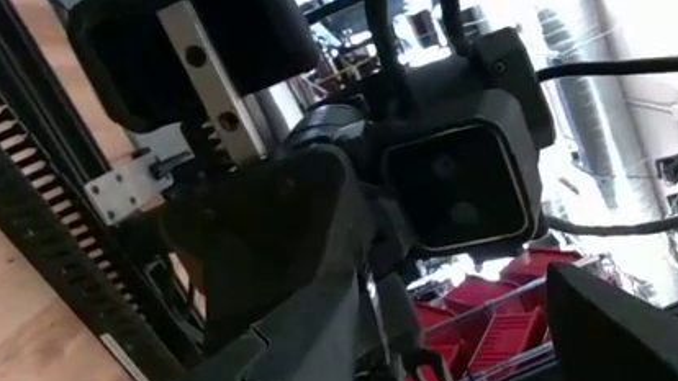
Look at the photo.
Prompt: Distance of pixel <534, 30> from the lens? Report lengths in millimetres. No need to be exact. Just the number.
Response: 4207

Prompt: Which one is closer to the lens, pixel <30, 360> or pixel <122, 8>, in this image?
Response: pixel <122, 8>

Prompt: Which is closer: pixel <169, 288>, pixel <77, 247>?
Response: pixel <77, 247>

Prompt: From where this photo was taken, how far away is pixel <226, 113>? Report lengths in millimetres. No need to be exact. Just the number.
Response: 164

